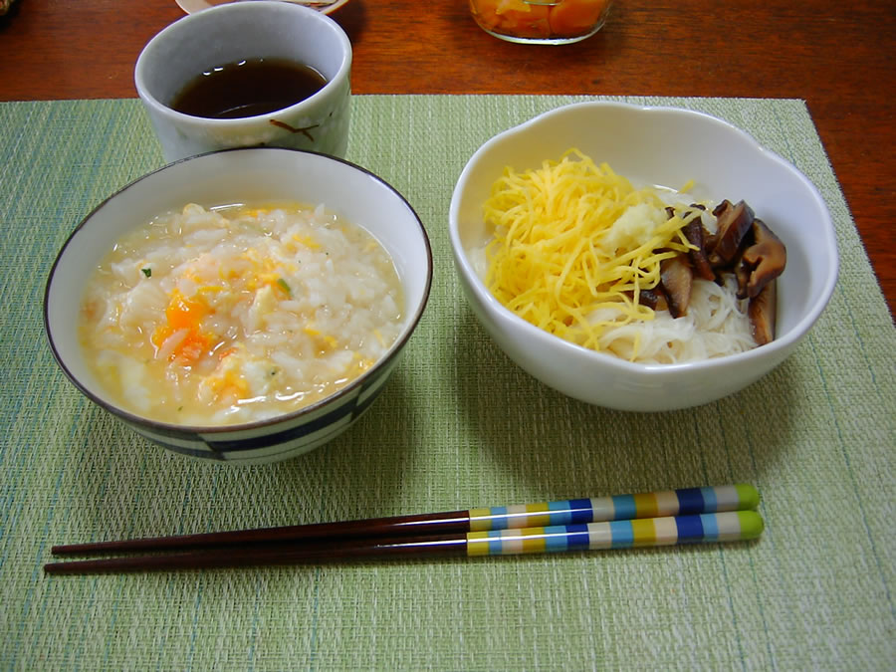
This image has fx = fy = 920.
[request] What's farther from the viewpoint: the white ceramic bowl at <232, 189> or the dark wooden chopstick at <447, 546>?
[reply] white ceramic bowl
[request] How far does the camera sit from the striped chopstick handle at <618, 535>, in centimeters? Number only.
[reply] 28.6
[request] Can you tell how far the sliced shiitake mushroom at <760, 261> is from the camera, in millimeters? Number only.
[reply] 313
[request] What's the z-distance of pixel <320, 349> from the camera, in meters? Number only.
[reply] 0.288
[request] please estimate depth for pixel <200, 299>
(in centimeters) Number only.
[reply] 28.9
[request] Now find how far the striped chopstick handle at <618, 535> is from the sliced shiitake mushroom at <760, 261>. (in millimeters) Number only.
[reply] 105
